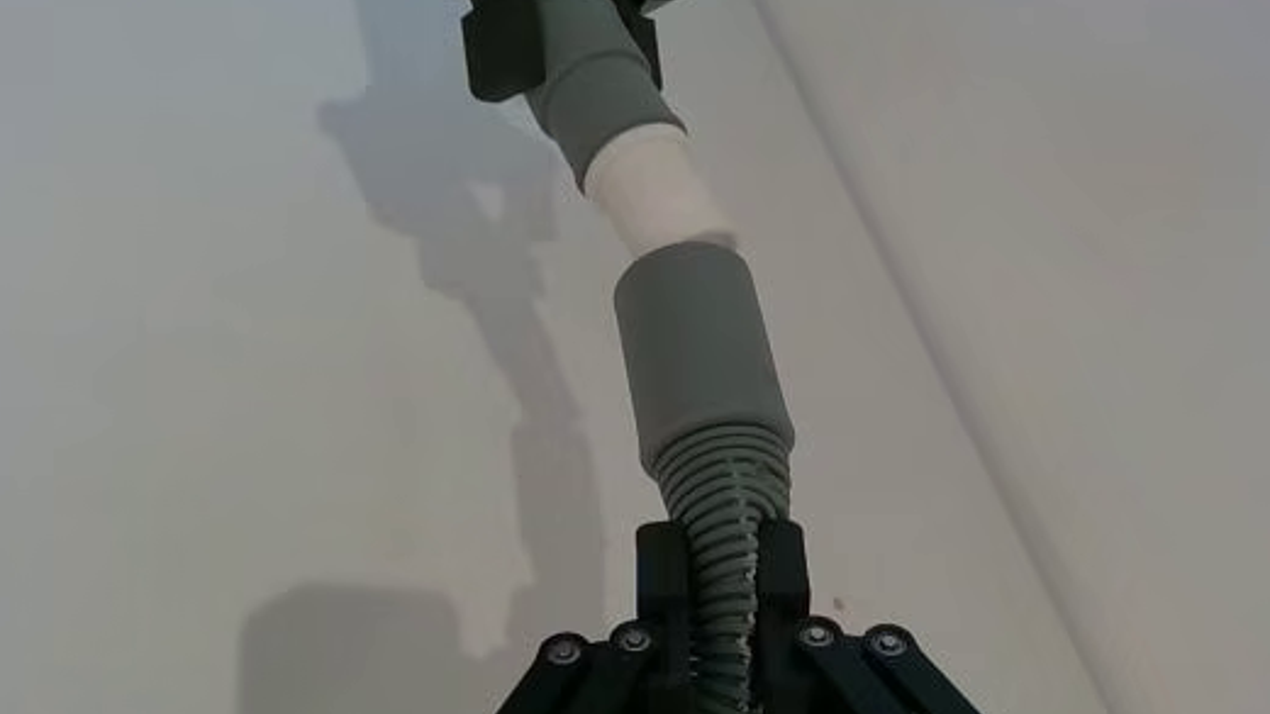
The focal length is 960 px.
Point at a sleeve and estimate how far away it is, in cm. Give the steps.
Location: (647, 181)
Endpoints: (620, 135), (673, 242)
Size in pixels = √((673 − 620)² + (242 − 135)²) = 119 px
True size ≈ 2.4 cm
Distance = focal length × true size ÷ size in pixels = 960 × 2.4 ÷ 119 = 19.4 cm
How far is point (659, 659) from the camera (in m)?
0.148
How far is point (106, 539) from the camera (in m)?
0.238
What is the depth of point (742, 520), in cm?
16.5
